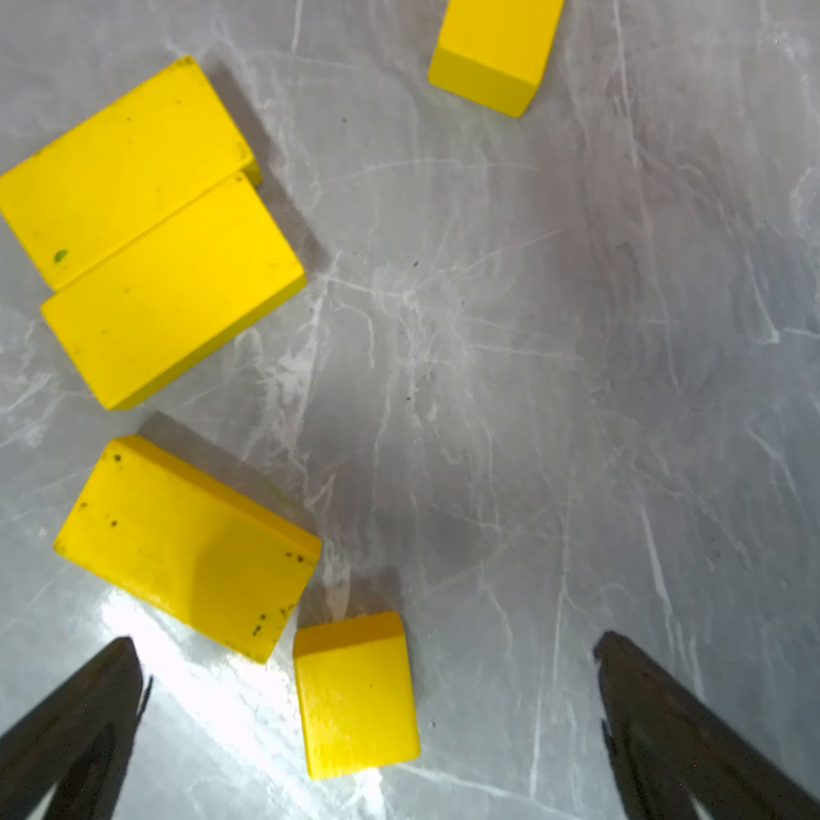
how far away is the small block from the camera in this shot 120 mm.
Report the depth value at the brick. 116 mm.
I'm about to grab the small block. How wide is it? 30 mm.
